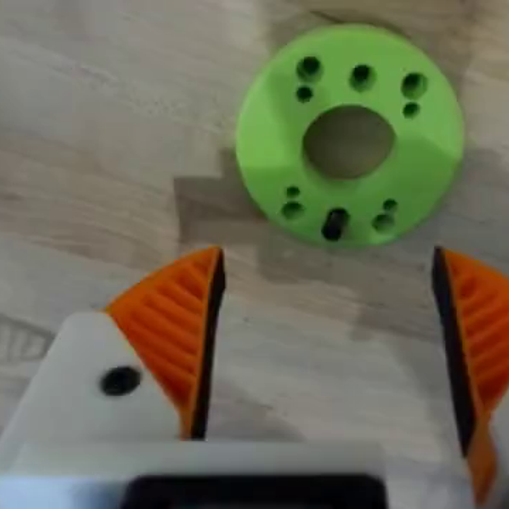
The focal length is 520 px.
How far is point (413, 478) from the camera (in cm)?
34.0
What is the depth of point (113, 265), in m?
0.250
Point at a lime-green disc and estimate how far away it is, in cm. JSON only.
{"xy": [351, 65], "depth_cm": 18.4}
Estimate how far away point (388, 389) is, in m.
0.296
